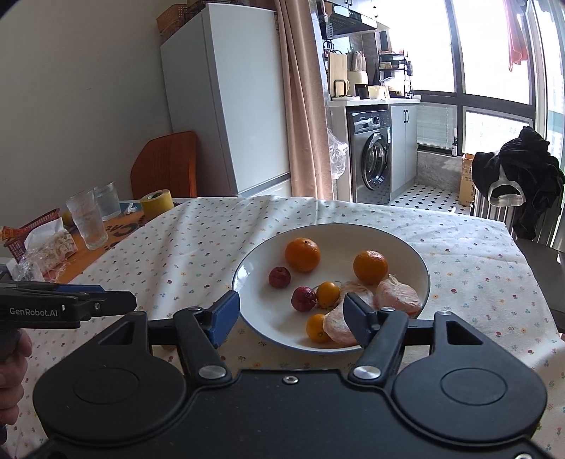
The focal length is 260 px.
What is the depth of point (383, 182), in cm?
201.8
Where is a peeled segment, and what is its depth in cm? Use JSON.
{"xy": [335, 327], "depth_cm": 20.8}
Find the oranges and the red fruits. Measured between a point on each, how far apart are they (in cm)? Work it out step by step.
Oranges: at (303, 254), depth ≈ 31.5 cm
Red fruits: at (280, 276), depth ≈ 30.1 cm
Difference in the image plane ≈ 3.6 cm
Depth difference = 31.5 − 30.1 = 1.4 cm
Distance = √(difference in the image plane² + depth difference²) = √(3.6² + 1.4²) = 3.9 cm
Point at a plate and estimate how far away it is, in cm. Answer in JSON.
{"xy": [254, 268], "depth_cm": 31.2}
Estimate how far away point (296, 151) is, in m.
1.27
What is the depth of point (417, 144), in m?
2.48
